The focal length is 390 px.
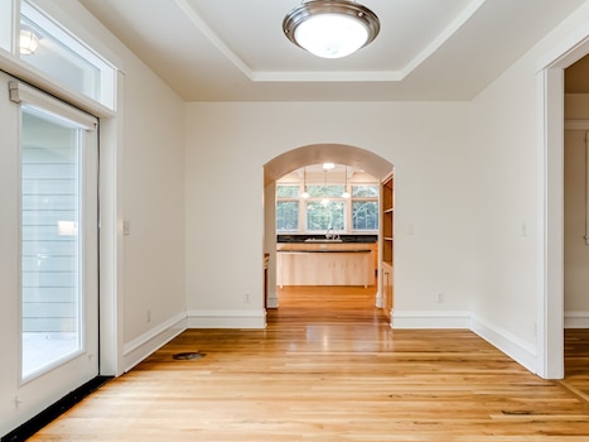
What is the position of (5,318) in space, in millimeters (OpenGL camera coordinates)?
(-1597, -548, -2252)

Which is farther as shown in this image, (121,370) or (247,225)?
(247,225)

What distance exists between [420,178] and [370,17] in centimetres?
278

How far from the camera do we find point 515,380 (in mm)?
2927

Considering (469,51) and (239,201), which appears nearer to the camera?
(469,51)

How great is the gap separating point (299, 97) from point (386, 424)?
366 centimetres

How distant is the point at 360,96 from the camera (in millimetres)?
4581

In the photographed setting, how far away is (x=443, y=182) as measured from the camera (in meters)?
4.67

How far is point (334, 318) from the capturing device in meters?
5.24

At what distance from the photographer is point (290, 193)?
1017cm

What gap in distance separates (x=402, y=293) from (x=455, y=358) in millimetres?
1222

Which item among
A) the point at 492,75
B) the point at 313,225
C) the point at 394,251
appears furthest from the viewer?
the point at 313,225

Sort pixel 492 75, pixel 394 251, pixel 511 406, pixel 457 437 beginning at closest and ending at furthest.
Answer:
pixel 457 437 → pixel 511 406 → pixel 492 75 → pixel 394 251

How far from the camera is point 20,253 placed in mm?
2419

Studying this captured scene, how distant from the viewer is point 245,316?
478 cm

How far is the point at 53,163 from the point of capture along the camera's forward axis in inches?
111

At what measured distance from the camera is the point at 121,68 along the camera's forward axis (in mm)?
3362

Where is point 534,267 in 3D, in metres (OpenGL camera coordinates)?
(2.06, -0.39, -3.15)

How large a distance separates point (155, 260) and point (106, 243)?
0.84 metres

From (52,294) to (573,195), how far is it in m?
5.51

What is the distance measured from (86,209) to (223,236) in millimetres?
1931

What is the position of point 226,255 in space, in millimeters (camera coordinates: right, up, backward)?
(-829, -436, -4841)

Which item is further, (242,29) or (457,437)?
(242,29)
